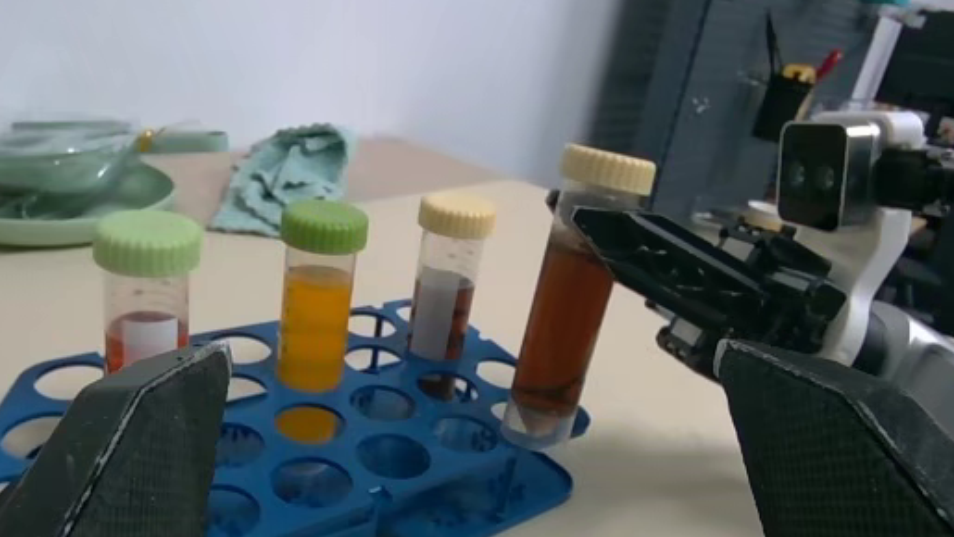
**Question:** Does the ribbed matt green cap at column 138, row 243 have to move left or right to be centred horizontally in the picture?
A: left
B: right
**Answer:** B

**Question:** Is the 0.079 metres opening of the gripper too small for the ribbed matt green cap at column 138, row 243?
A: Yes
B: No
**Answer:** B

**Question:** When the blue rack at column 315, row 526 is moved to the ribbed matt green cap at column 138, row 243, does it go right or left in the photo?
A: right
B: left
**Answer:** B

